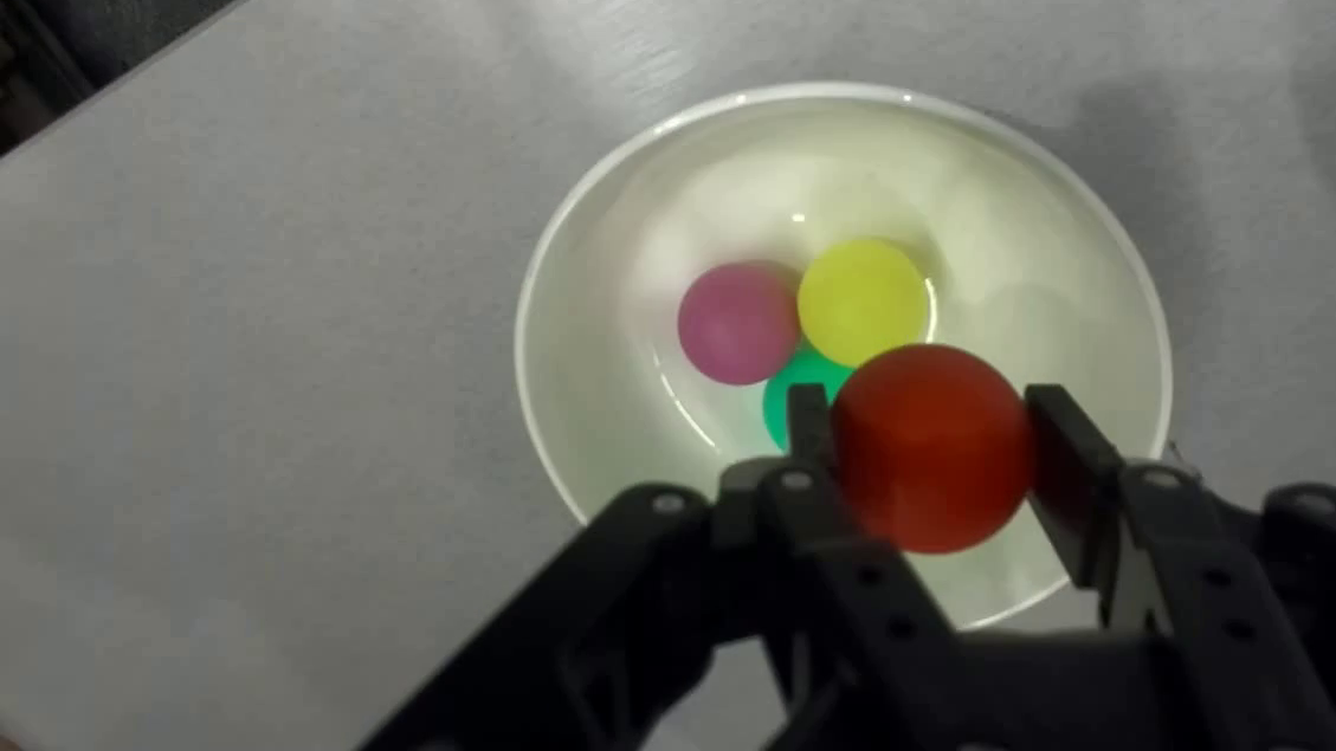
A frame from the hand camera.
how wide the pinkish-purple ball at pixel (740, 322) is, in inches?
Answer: ~1.5 in
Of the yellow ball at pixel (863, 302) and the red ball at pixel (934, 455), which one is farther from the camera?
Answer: the yellow ball
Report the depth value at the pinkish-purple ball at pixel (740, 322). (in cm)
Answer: ~26.6 cm
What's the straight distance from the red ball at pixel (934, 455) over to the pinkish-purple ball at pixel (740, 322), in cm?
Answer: ~12.4 cm
